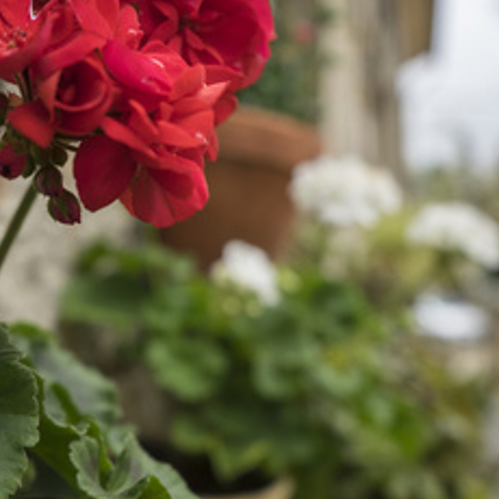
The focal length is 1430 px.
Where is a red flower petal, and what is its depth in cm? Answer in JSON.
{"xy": [103, 170], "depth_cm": 37.5}
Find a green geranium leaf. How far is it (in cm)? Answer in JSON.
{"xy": [66, 378], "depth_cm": 52.6}
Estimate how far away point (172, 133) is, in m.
0.371
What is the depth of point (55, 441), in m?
0.431
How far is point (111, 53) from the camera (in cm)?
36.9
